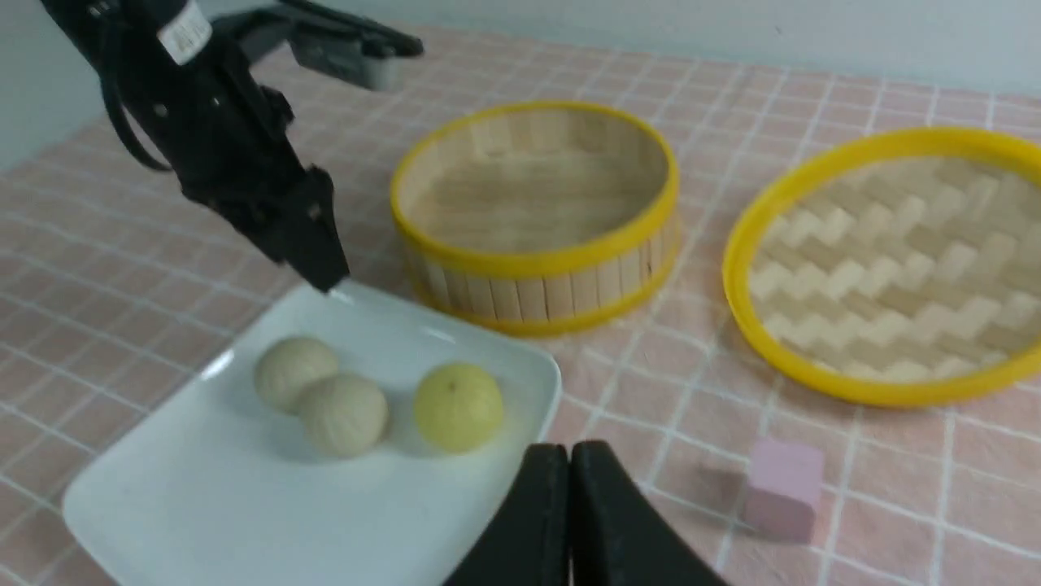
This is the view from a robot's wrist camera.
From where this photo was taken, how far away is the white square plate? Roughly is fine. Tell me briefly. Answer: About 452 millimetres from the camera.
From the image, estimate how long the small pink cube really is. Roughly is fine. Tell me briefly. Answer: 50 millimetres.
Along the viewing direction, how far away is the small pink cube? Roughly is fine. Tell me briefly. Answer: Looks like 385 millimetres.
